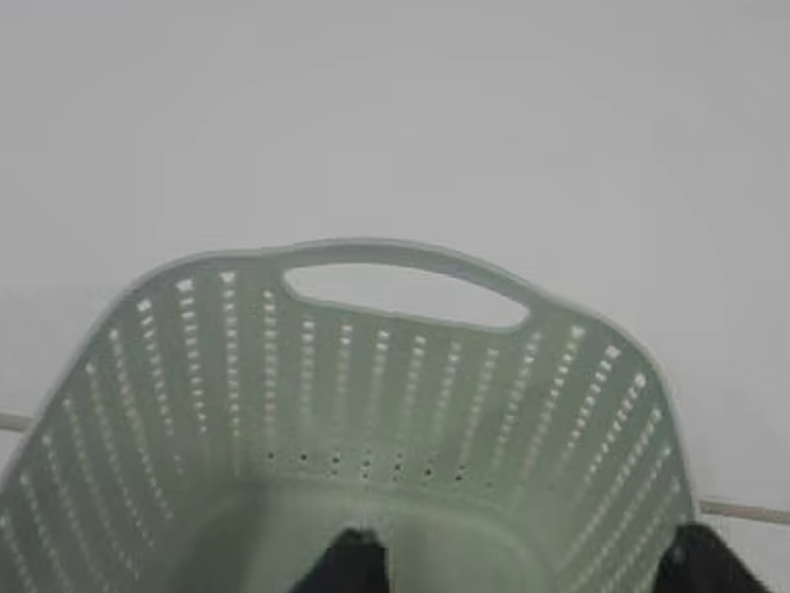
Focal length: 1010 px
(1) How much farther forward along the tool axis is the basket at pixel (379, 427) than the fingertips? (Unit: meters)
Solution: About 0.18 m along the axis.
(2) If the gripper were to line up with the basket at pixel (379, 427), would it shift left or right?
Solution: Left, as far as I can tell.
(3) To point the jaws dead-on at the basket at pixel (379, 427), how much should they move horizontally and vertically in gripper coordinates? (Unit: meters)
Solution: Move the gripper 0.04 m left and 0.08 m down.
